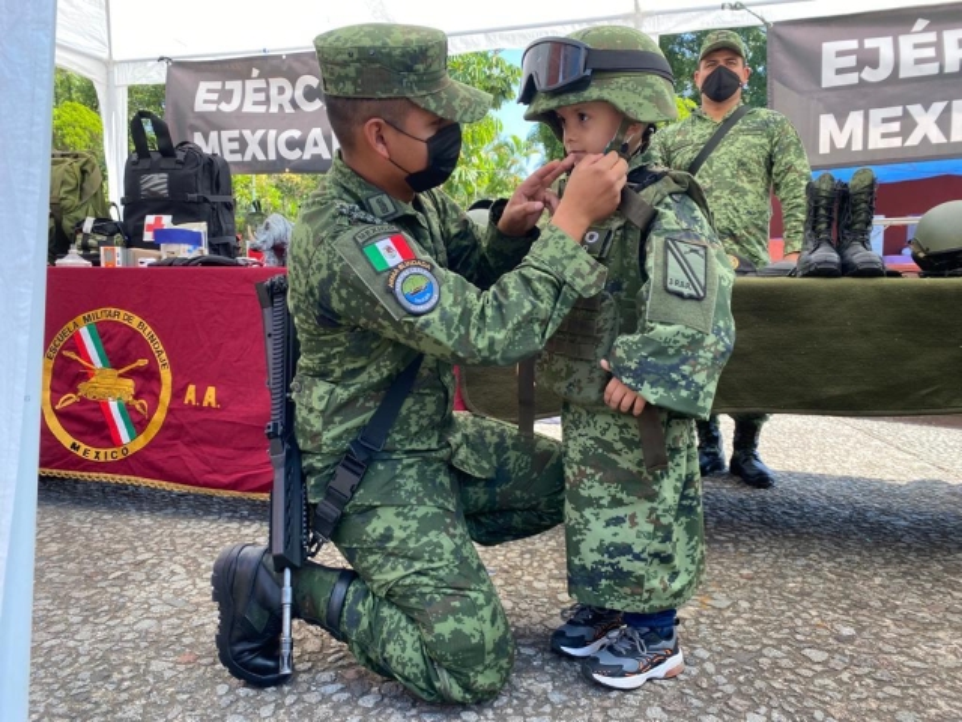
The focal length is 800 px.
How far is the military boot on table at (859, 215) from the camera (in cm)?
261.9
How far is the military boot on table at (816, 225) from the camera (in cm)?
264.8
